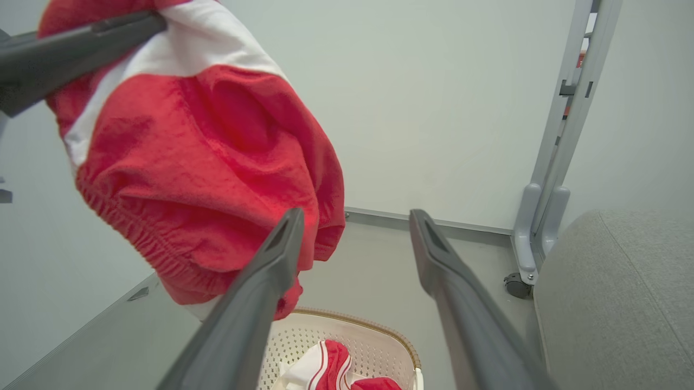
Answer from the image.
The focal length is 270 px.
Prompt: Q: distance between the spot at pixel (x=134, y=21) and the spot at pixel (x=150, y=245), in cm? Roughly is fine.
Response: Best guess: 11 cm.

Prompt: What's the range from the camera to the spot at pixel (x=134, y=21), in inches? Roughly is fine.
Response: Approximately 5 in.

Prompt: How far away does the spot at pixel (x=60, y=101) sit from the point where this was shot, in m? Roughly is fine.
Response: I'd say 0.12 m.

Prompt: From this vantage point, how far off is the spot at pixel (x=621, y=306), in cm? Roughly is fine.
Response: The depth is 30 cm.

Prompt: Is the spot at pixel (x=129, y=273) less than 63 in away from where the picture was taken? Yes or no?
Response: yes

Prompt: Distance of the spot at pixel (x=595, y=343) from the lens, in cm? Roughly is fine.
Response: 31 cm from the camera.

